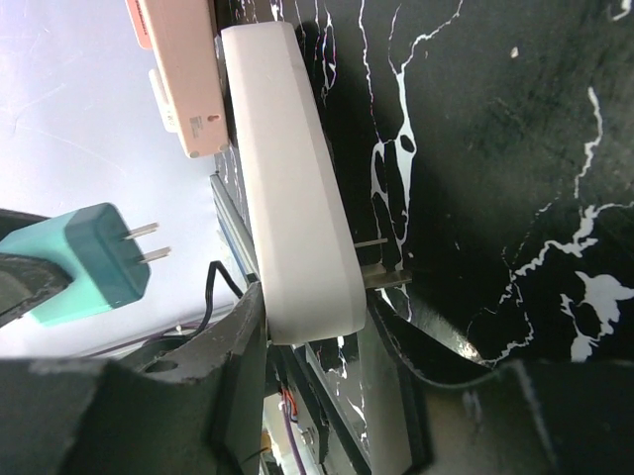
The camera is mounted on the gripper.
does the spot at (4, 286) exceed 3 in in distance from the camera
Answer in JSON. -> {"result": true}
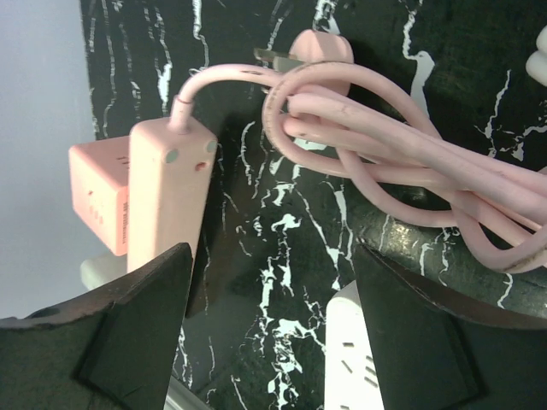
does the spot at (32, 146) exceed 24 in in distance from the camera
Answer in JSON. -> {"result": false}
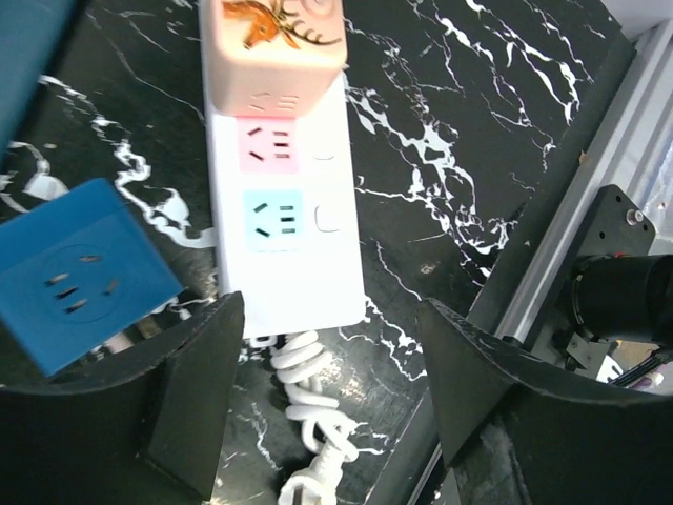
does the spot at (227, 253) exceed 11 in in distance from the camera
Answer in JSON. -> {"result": false}
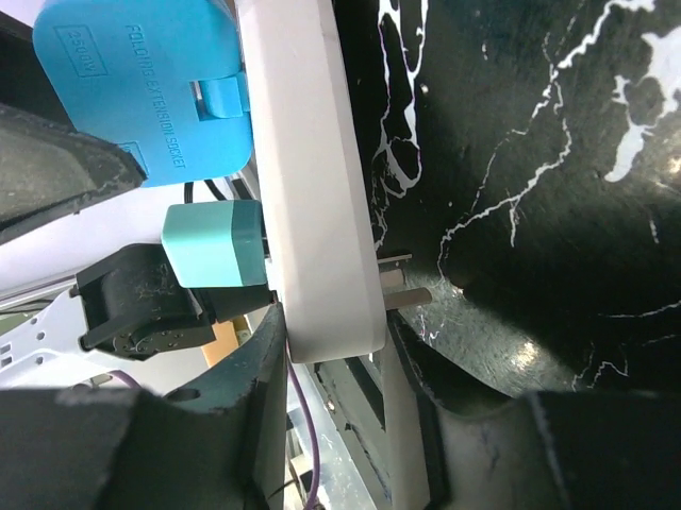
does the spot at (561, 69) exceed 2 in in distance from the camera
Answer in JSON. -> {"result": true}
